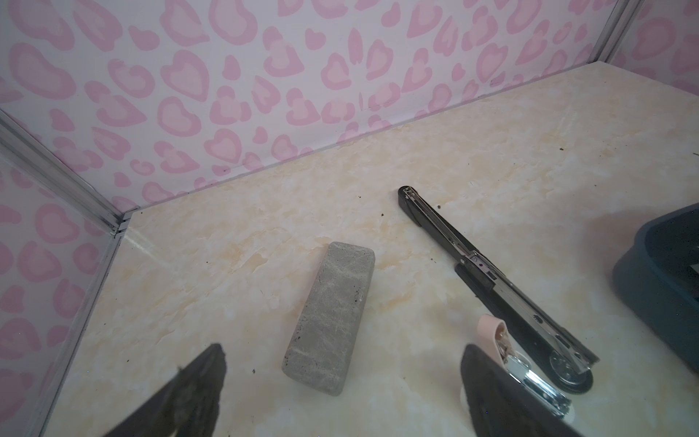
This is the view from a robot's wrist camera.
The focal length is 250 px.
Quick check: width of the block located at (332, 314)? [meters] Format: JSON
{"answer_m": 0.068}
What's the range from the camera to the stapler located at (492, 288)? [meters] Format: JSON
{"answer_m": 0.283}
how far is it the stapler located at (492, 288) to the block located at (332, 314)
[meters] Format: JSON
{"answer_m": 0.187}
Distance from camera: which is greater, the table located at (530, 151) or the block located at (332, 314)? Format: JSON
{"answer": "table"}
